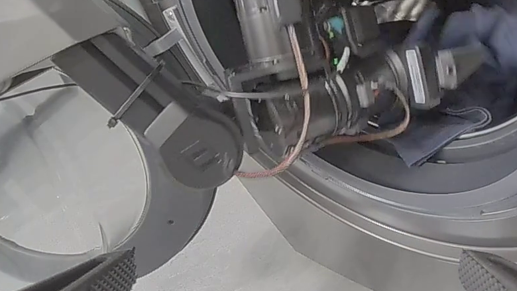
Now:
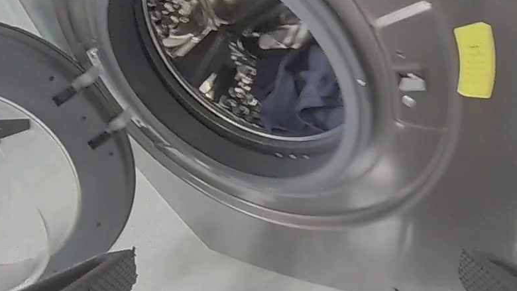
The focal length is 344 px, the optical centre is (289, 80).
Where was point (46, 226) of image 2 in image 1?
[99, 218]
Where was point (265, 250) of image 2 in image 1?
[359, 262]
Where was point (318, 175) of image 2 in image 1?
[481, 195]
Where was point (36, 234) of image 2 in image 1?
[96, 226]
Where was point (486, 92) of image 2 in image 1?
out of view
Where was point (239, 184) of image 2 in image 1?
[353, 193]
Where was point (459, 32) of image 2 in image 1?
out of view
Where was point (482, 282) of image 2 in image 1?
on the gripper
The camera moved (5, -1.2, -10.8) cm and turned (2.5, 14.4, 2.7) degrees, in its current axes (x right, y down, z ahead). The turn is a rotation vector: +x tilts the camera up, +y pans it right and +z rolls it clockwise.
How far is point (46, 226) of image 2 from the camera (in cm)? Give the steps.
Match in image 1: (99, 218)
Lens distortion: too large to triangulate
Estimated depth ≈ 42.6 cm
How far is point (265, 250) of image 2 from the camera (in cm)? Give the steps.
Match in image 1: (359, 262)
Lens distortion: too large to triangulate
Estimated depth ≈ 56.2 cm
